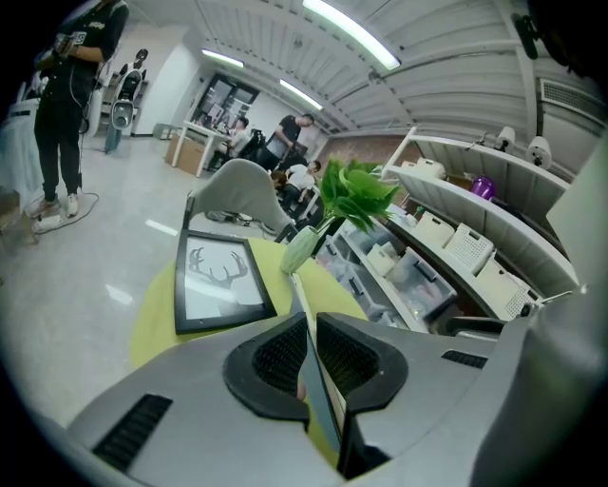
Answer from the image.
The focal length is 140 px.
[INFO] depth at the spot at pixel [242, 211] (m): 0.74
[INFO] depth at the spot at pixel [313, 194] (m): 2.70
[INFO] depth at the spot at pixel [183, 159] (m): 1.70
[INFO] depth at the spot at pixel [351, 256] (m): 1.65
